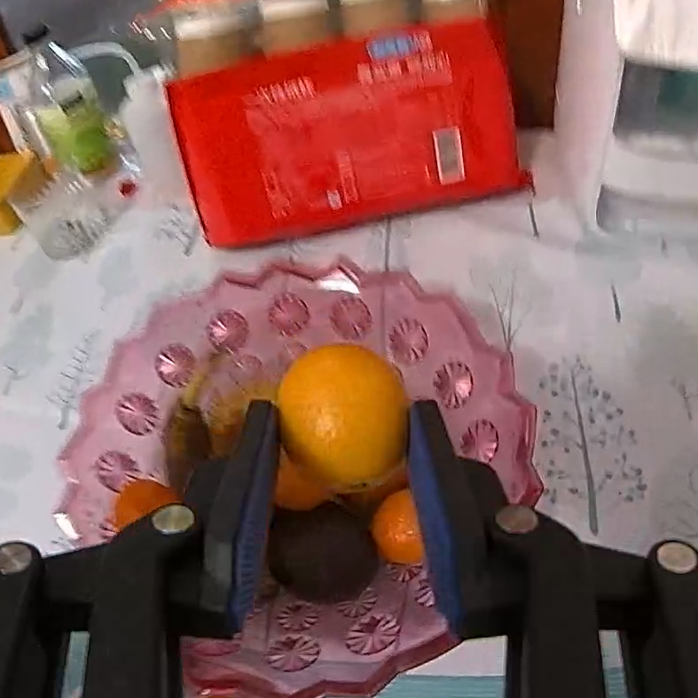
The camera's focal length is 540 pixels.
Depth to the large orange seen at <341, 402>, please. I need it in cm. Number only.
11.2
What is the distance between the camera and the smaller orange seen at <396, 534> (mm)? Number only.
251
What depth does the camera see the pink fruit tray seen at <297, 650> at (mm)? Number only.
226
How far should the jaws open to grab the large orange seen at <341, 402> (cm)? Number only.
2.8
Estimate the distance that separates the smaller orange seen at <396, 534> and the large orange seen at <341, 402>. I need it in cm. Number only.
17.6
